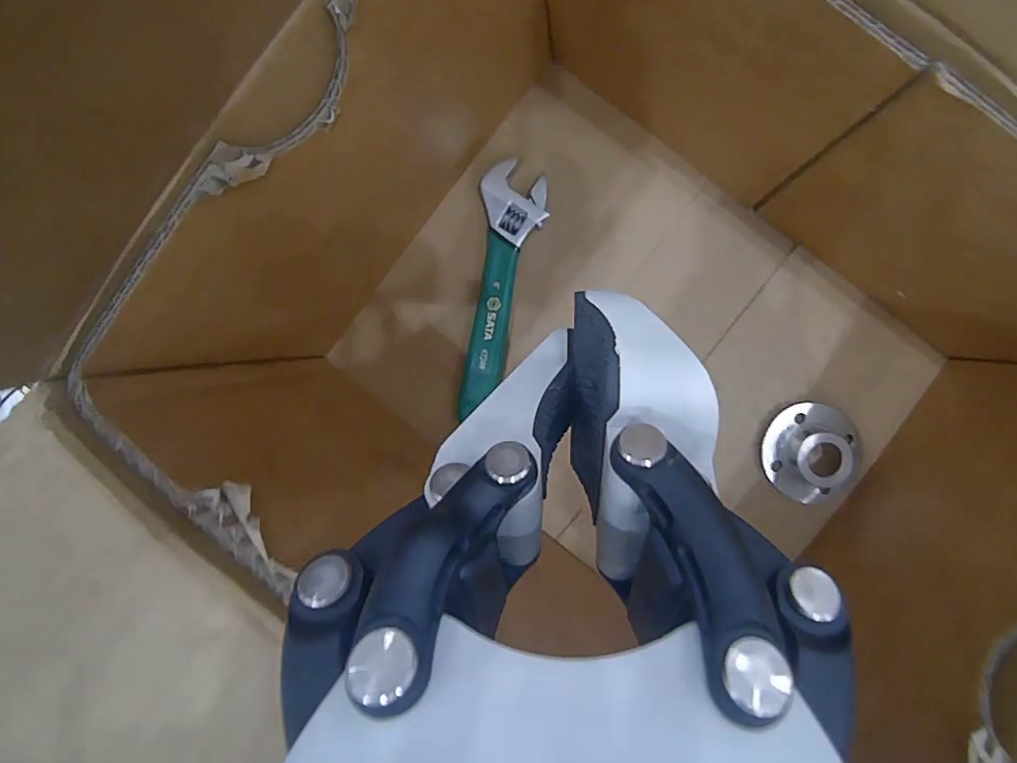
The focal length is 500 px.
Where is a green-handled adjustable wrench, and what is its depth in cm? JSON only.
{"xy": [513, 214], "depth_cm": 28.0}
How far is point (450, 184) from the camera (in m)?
0.285
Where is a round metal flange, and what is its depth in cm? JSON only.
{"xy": [812, 442], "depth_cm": 25.7}
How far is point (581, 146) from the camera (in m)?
0.287
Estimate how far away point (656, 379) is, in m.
0.101
